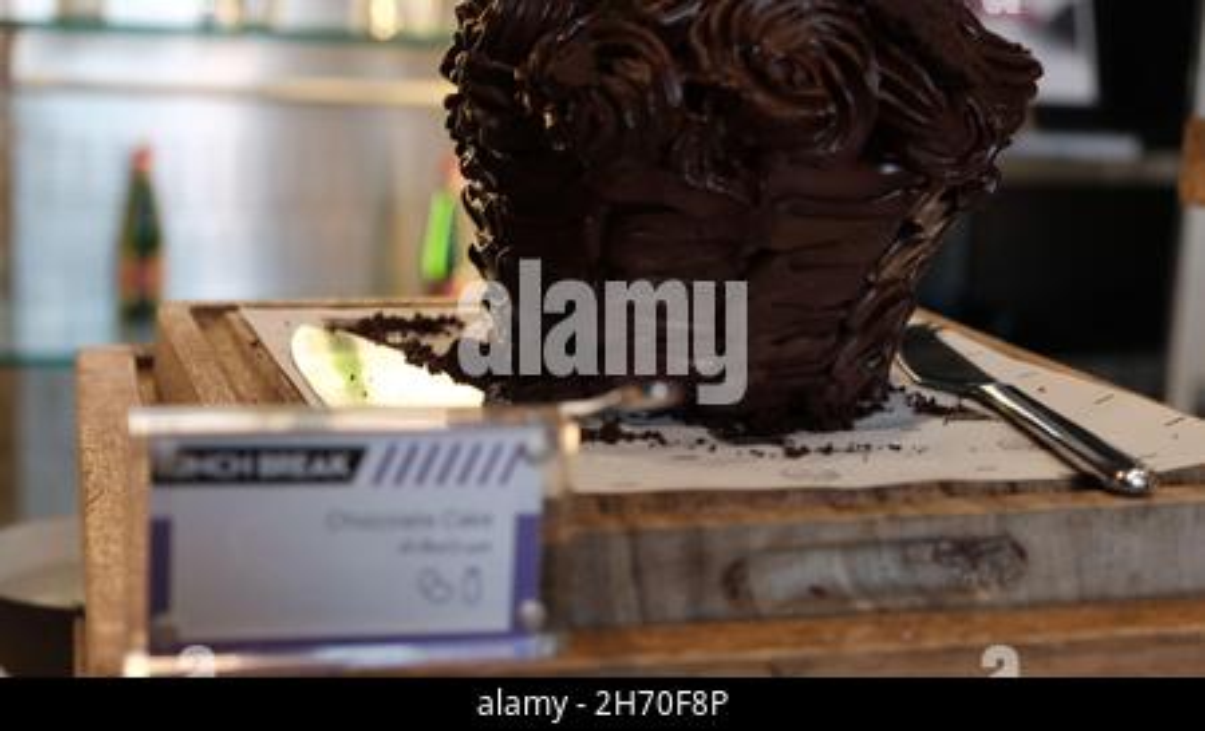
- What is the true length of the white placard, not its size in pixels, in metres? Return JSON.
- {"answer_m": 0.092}
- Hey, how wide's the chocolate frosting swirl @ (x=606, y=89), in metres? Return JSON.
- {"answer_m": 0.045}
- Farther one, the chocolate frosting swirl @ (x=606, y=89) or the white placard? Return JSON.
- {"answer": "chocolate frosting swirl"}
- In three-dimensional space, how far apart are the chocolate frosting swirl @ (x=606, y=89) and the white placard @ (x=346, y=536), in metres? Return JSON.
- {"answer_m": 0.168}
